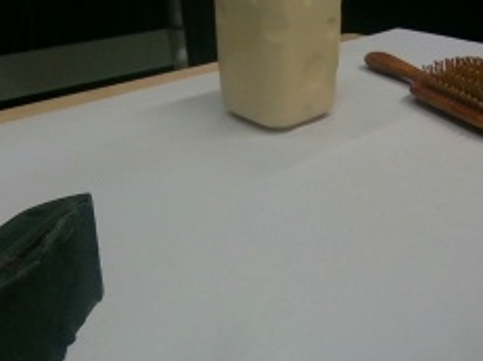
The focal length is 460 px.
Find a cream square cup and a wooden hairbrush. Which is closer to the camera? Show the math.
Cream square cup: pixel (279, 9), depth ~ 32.5 cm
Wooden hairbrush: pixel (481, 90), depth ~ 38.3 cm
Comparison: 32.5 < 38.3
Answer: cream square cup
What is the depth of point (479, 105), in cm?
37.1
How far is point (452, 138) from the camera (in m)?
0.369
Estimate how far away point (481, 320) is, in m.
0.202
